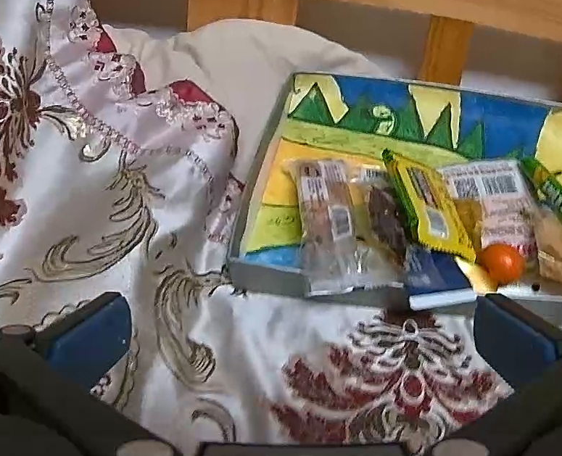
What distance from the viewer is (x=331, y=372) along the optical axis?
321 mm

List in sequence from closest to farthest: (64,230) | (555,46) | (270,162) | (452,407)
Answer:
1. (452,407)
2. (64,230)
3. (270,162)
4. (555,46)

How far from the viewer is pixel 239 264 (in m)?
0.375

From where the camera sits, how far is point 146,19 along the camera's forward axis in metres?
0.567

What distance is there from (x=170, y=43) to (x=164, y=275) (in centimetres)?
28.1

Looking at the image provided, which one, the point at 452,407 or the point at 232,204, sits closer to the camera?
the point at 452,407

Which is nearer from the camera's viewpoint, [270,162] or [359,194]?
[359,194]

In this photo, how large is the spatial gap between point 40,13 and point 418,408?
0.424m

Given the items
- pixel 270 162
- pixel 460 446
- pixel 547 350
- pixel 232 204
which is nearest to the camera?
pixel 460 446

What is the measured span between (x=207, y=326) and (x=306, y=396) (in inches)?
3.38

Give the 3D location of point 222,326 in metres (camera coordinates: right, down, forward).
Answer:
(-0.039, 0.066, 0.355)

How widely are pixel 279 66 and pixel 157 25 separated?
0.524 ft

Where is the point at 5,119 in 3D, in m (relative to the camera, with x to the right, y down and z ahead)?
(-0.194, -0.071, 0.335)

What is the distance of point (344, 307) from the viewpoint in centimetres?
37.1

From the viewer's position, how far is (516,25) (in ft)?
1.666

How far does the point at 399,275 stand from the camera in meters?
0.348

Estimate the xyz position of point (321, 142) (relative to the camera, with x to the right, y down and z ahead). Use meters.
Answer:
(0.038, -0.081, 0.505)

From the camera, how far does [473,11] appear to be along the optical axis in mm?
508

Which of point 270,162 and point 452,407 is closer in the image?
point 452,407

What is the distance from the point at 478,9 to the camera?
19.89 inches

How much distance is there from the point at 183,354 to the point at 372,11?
409 mm

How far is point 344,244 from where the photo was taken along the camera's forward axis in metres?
0.357

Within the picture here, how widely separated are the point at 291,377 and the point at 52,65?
0.328 metres
